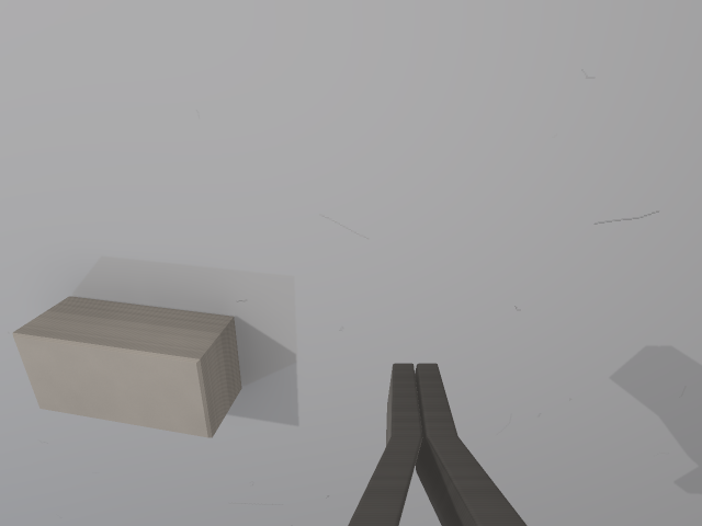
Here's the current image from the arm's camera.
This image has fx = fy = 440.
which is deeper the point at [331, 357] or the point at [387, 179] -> The point at [331, 357].
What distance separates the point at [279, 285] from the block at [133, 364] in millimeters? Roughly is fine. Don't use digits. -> Eighty-four millimetres.
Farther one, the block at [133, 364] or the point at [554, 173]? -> The block at [133, 364].
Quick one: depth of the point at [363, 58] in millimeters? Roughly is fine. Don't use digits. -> One hundred eighty-four millimetres.
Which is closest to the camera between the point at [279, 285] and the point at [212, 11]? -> The point at [212, 11].
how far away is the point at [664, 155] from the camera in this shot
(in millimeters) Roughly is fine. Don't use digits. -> One hundred seventy-nine millimetres.
